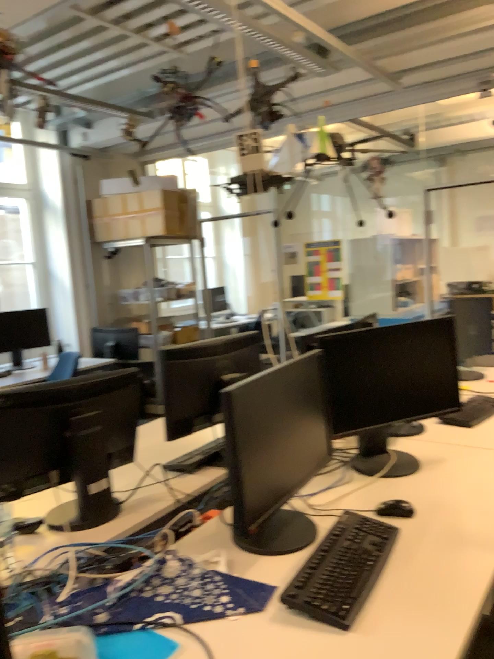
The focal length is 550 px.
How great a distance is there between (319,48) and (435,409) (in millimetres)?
2810

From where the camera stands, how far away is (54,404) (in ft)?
5.74

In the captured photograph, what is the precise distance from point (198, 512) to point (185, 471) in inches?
14.0

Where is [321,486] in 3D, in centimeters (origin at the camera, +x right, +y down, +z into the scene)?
(25, 53, 187)

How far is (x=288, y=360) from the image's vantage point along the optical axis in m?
1.60

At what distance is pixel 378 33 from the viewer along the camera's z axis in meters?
3.74

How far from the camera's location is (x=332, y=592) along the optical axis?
48.1 inches

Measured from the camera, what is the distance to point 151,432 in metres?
2.16

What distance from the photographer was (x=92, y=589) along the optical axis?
120 centimetres

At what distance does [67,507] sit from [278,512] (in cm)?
78

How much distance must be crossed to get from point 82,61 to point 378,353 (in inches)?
137

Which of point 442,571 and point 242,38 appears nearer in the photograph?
point 442,571

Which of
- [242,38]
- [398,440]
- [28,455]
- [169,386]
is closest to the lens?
[28,455]

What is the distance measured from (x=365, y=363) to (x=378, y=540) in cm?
65

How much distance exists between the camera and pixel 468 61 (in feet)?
12.6

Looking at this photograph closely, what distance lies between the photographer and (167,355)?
6.79 feet

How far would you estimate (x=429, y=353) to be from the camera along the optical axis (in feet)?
6.68

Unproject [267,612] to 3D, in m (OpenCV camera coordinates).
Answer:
(0.04, 0.63, 1.22)

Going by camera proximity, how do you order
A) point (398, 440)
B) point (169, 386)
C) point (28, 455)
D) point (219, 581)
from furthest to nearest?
point (398, 440), point (169, 386), point (28, 455), point (219, 581)

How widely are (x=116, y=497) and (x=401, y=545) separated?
0.97 meters

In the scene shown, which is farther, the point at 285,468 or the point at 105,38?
the point at 105,38

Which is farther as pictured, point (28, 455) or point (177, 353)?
point (177, 353)

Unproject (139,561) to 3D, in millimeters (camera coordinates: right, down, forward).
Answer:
(-282, 604, 1434)
